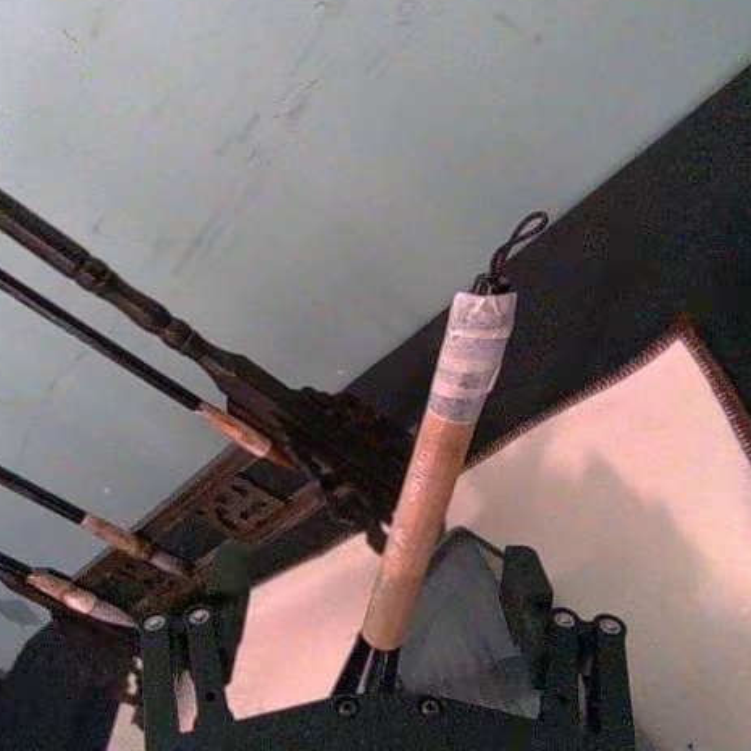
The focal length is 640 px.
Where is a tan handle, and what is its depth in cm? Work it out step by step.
Location: (422, 493)
Edges: (410, 462), (460, 476)
Size in the image = sqrt((460 - 410)^2 + (476 - 462)^2) = 52 px
Actual size: about 1.3 cm
Depth = focal length * actual size / size in the image = 640 * 1.3 / 52 = 16.0 cm
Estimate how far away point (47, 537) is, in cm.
69.8
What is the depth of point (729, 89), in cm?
33.2
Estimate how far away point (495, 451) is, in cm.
31.9
